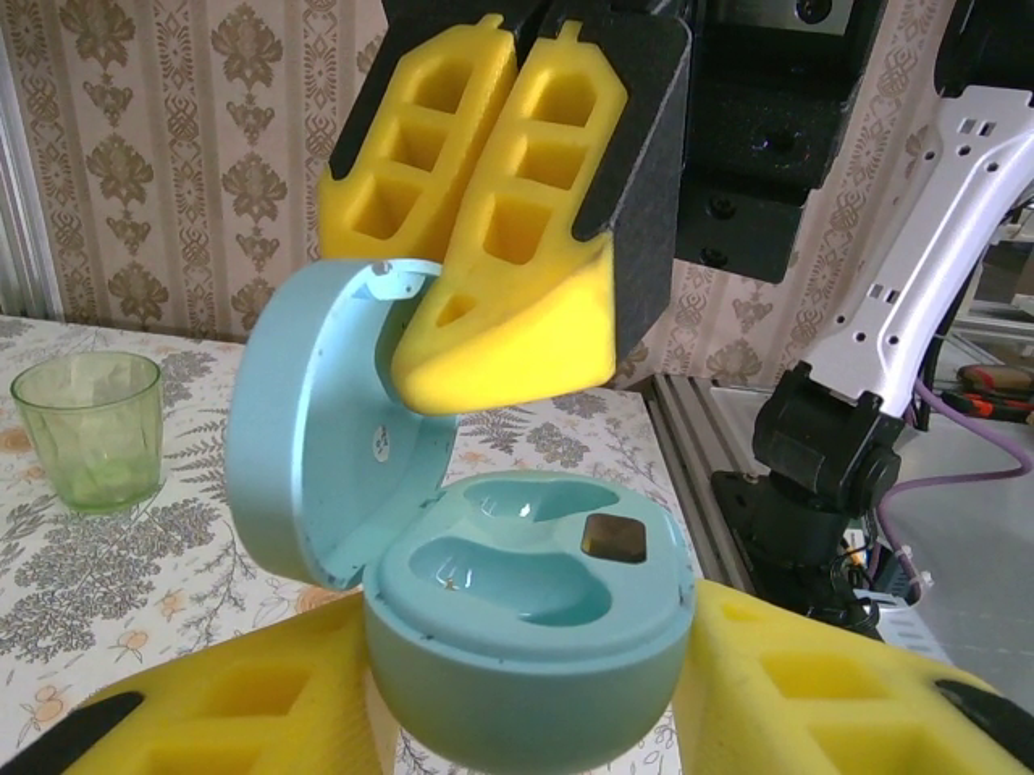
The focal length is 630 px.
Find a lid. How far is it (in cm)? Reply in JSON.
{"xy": [335, 467], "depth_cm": 7.9}
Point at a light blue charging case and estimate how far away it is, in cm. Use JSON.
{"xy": [529, 596], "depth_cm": 7.5}
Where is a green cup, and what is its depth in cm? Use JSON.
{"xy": [76, 394], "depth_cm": 43.4}
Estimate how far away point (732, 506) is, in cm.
52.5
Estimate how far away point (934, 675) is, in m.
0.062
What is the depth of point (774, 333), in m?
0.740
